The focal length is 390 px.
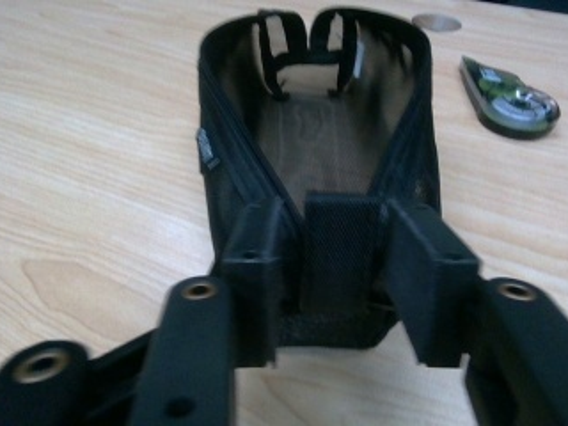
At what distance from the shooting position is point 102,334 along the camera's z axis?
159 millimetres

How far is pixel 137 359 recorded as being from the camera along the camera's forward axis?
68 mm

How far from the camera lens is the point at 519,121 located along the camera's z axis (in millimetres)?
244

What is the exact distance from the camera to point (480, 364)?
0.07 m

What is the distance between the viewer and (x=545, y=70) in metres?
0.32

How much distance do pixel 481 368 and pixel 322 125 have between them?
0.677 ft

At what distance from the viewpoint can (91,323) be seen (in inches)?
6.42

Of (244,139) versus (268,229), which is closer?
(268,229)

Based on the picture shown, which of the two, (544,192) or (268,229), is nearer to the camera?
(268,229)

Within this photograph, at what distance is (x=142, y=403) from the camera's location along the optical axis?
4.8 centimetres

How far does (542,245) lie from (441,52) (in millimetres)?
221

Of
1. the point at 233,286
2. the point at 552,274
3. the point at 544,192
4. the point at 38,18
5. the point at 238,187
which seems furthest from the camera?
the point at 38,18

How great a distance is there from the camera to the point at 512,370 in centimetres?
5.5

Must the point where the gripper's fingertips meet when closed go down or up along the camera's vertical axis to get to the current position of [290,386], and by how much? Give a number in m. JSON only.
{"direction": "down", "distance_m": 0.058}

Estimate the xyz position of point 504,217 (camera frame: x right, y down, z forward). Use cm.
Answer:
(11.8, 0.2, 20.2)

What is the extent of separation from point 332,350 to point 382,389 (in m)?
0.02

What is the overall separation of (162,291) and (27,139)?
0.16 metres

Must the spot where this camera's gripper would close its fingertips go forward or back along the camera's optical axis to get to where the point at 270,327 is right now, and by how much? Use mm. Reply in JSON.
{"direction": "back", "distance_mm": 35}

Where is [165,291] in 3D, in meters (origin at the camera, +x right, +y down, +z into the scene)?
(-0.052, 0.035, 0.173)

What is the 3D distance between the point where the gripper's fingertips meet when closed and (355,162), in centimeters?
12.6

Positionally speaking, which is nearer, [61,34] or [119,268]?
[119,268]

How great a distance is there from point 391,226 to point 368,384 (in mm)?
82

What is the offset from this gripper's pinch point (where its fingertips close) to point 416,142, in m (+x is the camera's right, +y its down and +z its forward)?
(0.031, -0.029, 0.012)

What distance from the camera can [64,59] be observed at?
1.085 feet

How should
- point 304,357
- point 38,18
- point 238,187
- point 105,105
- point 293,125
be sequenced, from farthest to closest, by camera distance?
point 38,18 → point 105,105 → point 293,125 → point 304,357 → point 238,187

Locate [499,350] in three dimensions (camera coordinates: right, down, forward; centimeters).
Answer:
(3.4, 2.2, 6.0)

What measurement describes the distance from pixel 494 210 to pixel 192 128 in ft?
0.63
